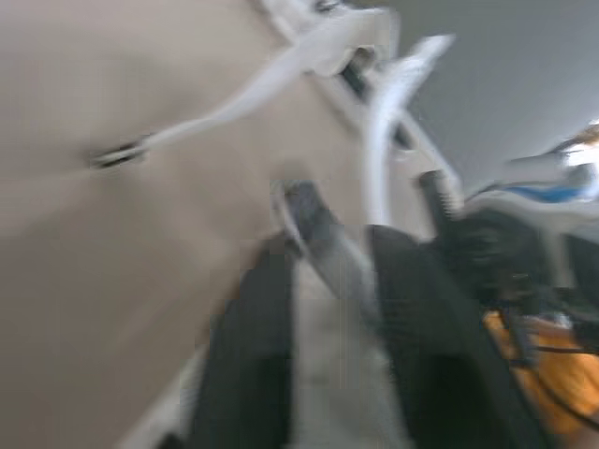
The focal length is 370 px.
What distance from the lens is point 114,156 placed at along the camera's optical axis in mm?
155

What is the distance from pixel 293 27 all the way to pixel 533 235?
32.2 centimetres

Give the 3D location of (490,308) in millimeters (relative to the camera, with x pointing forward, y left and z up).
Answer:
(199, -102, -47)

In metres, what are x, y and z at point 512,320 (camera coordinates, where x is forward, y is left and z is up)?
(0.194, -0.111, -0.052)

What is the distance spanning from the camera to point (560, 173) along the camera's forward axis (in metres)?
0.227

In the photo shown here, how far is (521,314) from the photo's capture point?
189 mm

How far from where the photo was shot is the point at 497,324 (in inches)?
7.91

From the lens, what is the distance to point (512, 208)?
20.1 cm

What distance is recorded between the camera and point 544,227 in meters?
0.184

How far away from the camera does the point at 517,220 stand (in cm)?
19.5

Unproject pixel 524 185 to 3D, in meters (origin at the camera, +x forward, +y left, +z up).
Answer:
(0.224, -0.135, 0.022)

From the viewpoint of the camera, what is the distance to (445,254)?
207mm

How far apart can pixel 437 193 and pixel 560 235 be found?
0.204ft

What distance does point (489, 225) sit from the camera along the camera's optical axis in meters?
0.201

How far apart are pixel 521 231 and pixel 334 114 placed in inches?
9.88

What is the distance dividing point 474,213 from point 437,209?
22 mm

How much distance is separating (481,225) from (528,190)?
39mm
